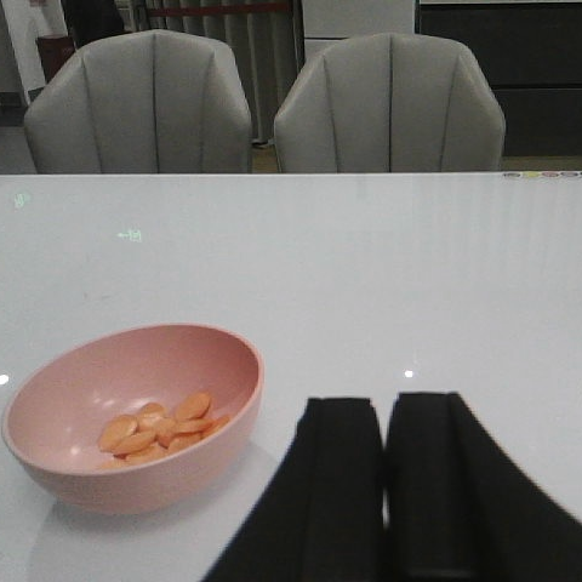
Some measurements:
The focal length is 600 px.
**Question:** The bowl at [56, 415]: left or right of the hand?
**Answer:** Left.

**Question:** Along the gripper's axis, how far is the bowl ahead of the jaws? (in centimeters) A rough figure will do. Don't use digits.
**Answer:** Eighteen centimetres.

